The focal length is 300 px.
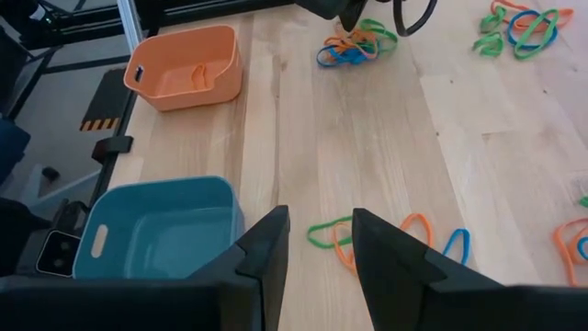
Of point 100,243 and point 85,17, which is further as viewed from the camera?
point 85,17

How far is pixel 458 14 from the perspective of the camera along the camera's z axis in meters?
0.44

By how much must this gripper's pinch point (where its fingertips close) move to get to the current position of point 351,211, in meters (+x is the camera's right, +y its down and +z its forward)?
(0.050, 0.029, 0.208)

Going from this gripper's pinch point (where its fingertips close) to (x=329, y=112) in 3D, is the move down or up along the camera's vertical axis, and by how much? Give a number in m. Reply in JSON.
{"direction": "up", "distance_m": 0.090}

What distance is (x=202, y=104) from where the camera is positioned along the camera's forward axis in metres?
0.42

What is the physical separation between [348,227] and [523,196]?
0.18 m

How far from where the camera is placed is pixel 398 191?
12.55 inches

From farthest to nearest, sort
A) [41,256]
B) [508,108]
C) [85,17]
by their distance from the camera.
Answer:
[85,17] > [508,108] > [41,256]

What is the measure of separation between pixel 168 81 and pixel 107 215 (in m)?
0.24

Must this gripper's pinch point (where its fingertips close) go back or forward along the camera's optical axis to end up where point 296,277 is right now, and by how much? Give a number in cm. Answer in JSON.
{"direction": "forward", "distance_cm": 18.5}

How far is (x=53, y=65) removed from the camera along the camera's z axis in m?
2.05

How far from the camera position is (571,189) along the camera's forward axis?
0.947 ft

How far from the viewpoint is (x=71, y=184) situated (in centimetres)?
134.8

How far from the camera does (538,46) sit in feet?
1.23

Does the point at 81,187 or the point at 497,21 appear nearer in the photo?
the point at 497,21

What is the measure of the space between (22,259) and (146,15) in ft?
1.41

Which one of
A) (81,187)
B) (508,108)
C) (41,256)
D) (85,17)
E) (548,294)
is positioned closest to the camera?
(548,294)

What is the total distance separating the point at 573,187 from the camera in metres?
0.29

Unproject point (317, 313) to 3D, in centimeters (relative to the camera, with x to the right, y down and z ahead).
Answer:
(2.1, 13.6, 27.5)

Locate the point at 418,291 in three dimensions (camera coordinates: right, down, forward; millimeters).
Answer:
(26, 25, 61)

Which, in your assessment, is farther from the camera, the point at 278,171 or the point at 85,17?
the point at 85,17

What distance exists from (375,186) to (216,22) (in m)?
0.41

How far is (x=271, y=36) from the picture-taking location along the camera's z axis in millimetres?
485

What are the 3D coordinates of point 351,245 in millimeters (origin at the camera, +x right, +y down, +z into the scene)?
(57, 79, 299)

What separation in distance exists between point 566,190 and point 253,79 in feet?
1.29

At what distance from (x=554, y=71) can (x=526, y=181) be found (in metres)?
0.17

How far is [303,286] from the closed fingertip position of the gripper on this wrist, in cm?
20.4
